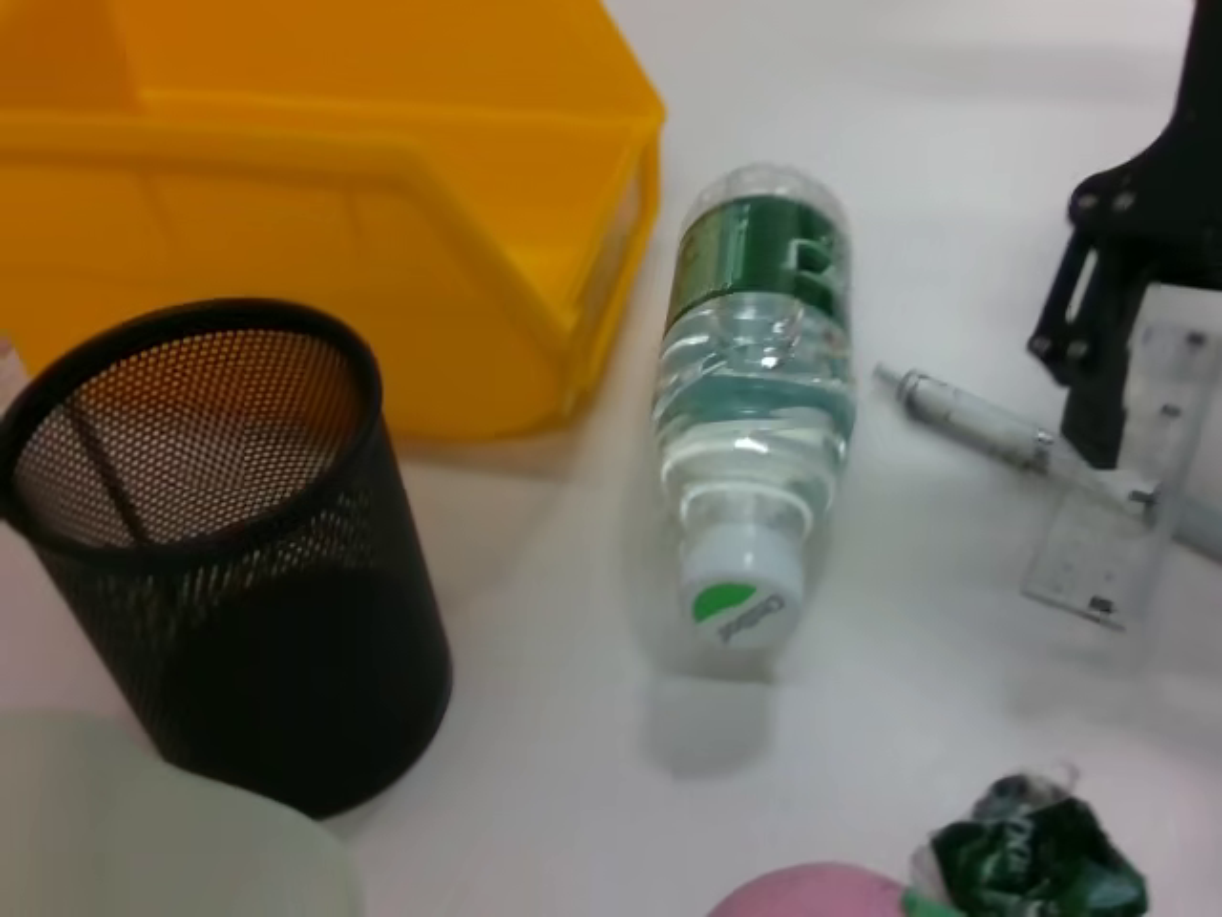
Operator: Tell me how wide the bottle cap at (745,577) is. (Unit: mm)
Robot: 30 mm.
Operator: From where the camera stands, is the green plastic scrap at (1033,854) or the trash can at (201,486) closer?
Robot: The green plastic scrap.
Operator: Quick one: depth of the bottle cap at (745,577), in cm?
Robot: 28.7 cm.
